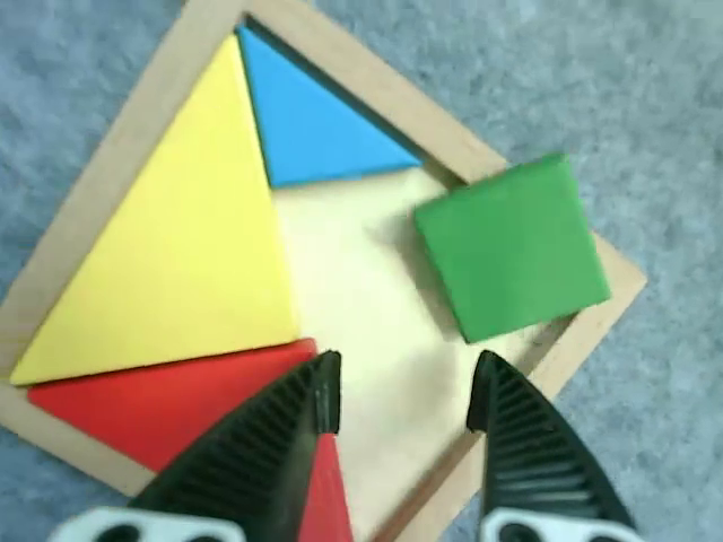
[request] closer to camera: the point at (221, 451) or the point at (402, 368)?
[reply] the point at (221, 451)
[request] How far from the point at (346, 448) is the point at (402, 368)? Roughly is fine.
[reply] 27 mm
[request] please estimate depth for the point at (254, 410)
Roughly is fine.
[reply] 101 mm
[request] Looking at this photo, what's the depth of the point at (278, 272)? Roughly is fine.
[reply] 126 mm
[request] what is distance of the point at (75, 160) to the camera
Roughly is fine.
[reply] 126 mm
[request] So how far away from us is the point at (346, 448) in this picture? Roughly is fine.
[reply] 141 mm
